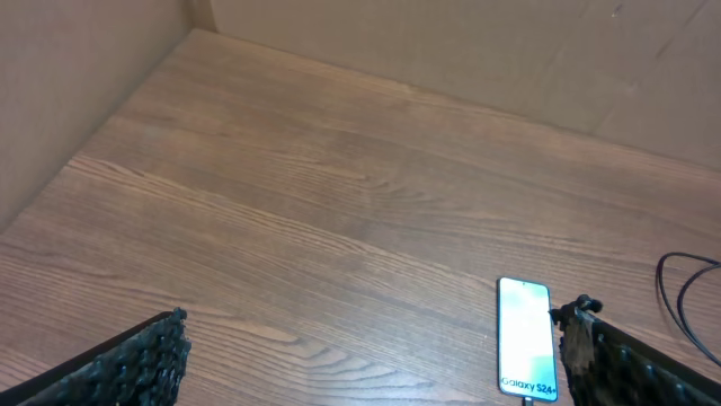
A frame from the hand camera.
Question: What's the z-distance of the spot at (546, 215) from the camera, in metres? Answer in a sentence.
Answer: In camera coordinates, the spot at (546, 215) has a depth of 0.620 metres.

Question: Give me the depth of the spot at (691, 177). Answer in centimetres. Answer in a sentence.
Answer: From the viewpoint of this photo, the spot at (691, 177) is 69.6 centimetres away.

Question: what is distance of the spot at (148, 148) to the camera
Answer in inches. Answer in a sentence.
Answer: Along the camera's viewing axis, the spot at (148, 148) is 24.4 inches out.

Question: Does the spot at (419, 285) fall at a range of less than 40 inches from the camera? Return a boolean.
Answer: True

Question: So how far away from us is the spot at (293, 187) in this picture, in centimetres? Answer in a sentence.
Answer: Seen from the camera, the spot at (293, 187) lies at a depth of 60.4 centimetres.

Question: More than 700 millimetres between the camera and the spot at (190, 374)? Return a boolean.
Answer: False

